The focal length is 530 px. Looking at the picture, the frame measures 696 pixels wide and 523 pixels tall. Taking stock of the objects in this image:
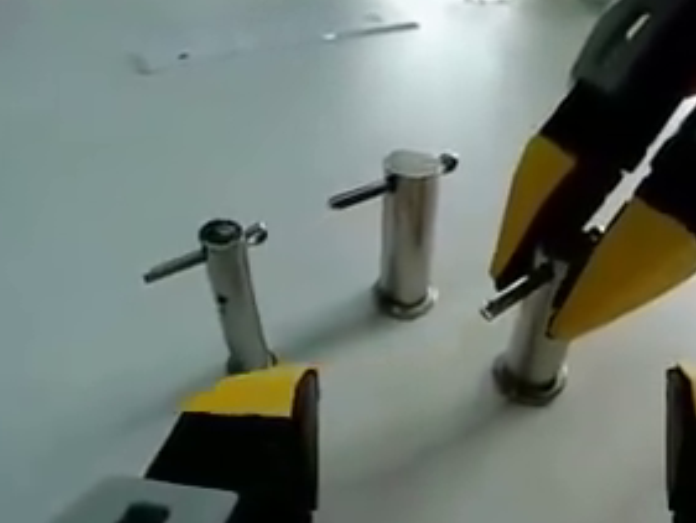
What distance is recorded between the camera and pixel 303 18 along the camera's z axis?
53.0cm

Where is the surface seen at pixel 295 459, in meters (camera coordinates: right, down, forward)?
(-0.011, 0.036, 0.090)

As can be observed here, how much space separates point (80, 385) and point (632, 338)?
0.221 meters

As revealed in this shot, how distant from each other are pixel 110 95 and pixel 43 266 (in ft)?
0.639

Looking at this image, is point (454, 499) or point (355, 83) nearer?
point (454, 499)

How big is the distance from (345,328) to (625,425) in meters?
0.112

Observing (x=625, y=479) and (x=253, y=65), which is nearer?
(x=625, y=479)

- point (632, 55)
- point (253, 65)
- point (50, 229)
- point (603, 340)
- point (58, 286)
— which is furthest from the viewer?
point (253, 65)

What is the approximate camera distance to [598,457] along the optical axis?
0.157m

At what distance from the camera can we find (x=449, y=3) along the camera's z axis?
0.608 m

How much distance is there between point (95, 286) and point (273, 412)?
155 mm

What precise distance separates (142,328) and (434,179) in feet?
0.431

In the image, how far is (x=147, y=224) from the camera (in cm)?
25.4

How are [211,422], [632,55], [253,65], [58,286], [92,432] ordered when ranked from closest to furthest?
[211,422] → [632,55] → [92,432] → [58,286] → [253,65]

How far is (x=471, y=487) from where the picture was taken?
15.5 centimetres

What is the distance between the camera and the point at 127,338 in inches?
7.85

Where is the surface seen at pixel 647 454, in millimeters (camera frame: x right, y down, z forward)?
(97, 74, 154)

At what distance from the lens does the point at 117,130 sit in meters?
0.325

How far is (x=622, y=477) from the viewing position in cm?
15.0

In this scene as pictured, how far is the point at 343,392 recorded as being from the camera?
0.607 ft

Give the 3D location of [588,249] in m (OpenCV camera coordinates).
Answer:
(0.065, -0.002, 0.134)

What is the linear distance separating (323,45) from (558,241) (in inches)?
14.87

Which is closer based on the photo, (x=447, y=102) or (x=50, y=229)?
(x=50, y=229)
